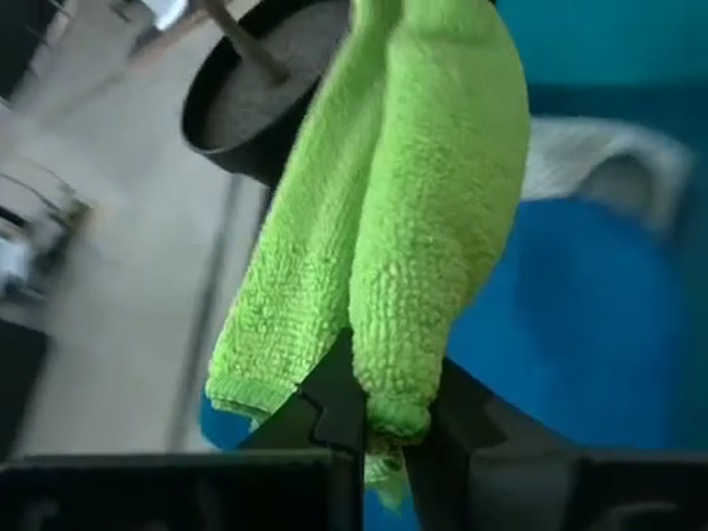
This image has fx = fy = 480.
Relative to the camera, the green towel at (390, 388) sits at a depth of 8 cm.
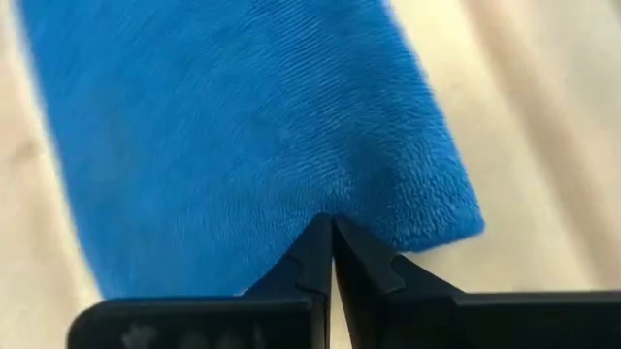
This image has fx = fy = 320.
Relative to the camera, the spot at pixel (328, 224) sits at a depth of 10 cm.
